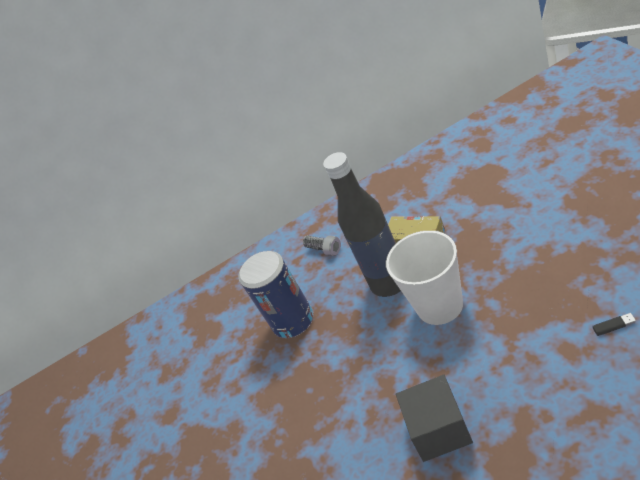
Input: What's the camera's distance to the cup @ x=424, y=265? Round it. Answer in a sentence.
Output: That's 90 cm.
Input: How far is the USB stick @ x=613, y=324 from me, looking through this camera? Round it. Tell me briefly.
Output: 79 cm or so.
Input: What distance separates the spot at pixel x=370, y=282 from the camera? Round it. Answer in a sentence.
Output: The spot at pixel x=370, y=282 sits about 94 cm away.
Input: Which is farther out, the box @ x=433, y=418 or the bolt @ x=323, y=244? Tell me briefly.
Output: The bolt.
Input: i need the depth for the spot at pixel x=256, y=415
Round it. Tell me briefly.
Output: Approximately 89 cm.
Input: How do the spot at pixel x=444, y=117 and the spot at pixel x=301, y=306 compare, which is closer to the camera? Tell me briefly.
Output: The spot at pixel x=301, y=306, it seems.
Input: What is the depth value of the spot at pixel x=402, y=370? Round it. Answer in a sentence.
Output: I'd estimate 86 cm.
